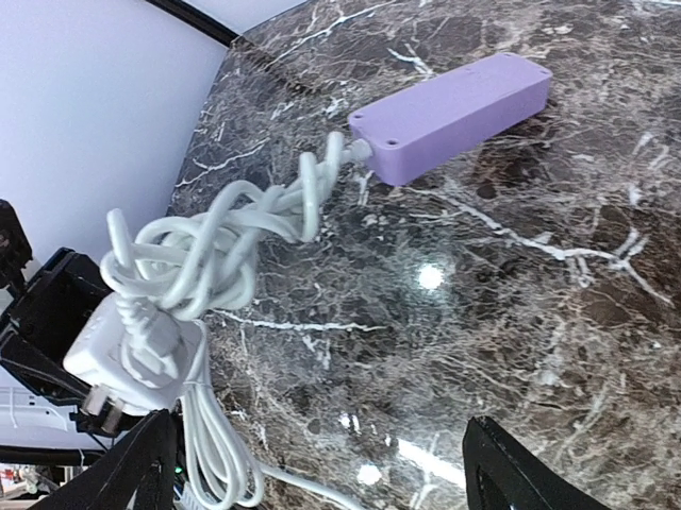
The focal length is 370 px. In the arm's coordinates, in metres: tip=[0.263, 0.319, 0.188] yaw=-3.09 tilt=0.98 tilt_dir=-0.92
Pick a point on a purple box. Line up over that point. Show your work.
Purple box: at (436, 119)
Going straight down, the gripper lands at: (497, 390)
Offset right in the picture ≈ 0.009 m, after correcting for the viewing angle (in raw pixels, the point is left of the landing spot)
Offset up in the picture ≈ 0.159 m
Picture right, in the arm's axes = (cos(yaw), sin(yaw)) = (cos(-3.09), sin(-3.09)) = (-0.999, -0.052)
Picture up, in the arm's axes = (-sin(yaw), cos(yaw)) = (0.052, -0.999)
Move = offset right * picture right + offset up * picture up = 0.009 * (-0.999, -0.052) + 0.159 * (0.052, -0.999) = (-0.001, -0.159) m
Target = tip + move = (0.263, 0.319) + (-0.001, -0.159) = (0.262, 0.160) m
Length of the move = sqrt((-0.001)^2 + (-0.159)^2) = 0.159 m
Lined up before moving (within 0.02 m)? 0.159 >= 0.02, so no
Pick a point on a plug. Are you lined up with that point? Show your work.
Plug: at (138, 374)
Going straight down, the gripper lands at: (497, 390)
Offset right in the picture ≈ -0.105 m
Offset up in the picture ≈ 0.013 m
Picture right, in the arm's axes = (cos(yaw), sin(yaw)) = (cos(-3.09), sin(-3.09)) = (-0.999, -0.052)
Picture up, in the arm's axes = (-sin(yaw), cos(yaw)) = (0.052, -0.999)
Move = offset right * picture right + offset up * picture up = -0.105 * (-0.999, -0.052) + 0.013 * (0.052, -0.999) = (0.106, -0.008) m
Target = tip + move = (0.263, 0.319) + (0.106, -0.008) = (0.369, 0.311) m
Length of the move = sqrt(0.106^2 + (-0.008)^2) = 0.106 m
Lined up (within 0.02 m)? 0.106 >= 0.02, so no
